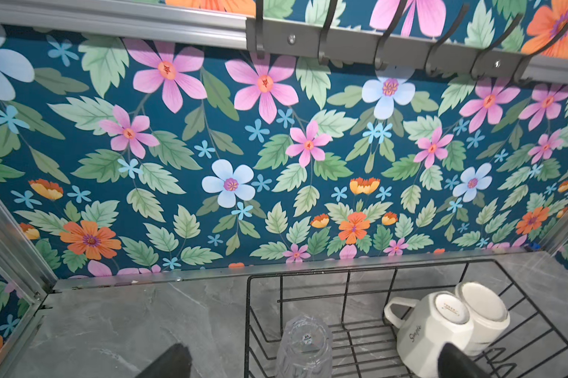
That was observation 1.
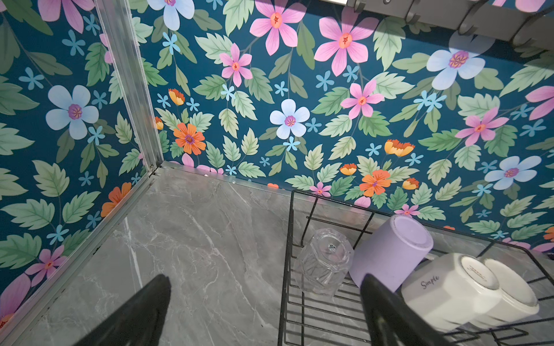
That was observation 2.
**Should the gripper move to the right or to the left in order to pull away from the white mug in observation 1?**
left

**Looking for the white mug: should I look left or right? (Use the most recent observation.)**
right

